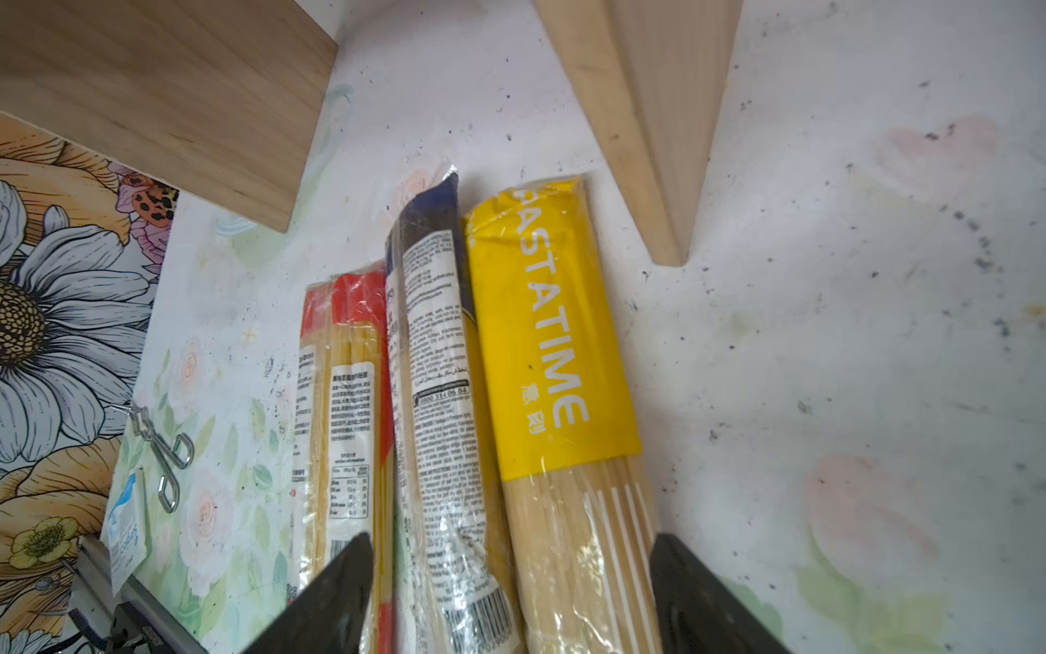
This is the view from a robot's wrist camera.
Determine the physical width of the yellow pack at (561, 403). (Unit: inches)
2.6

